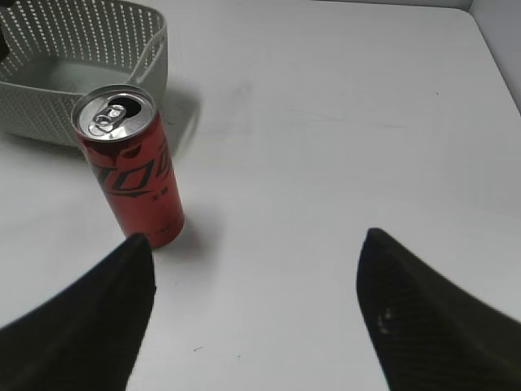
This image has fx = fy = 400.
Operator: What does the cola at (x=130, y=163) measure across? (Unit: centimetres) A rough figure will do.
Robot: ~5 centimetres
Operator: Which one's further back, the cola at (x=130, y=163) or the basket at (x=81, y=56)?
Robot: the basket
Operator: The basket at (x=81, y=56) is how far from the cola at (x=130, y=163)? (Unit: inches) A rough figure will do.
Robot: ~12 inches
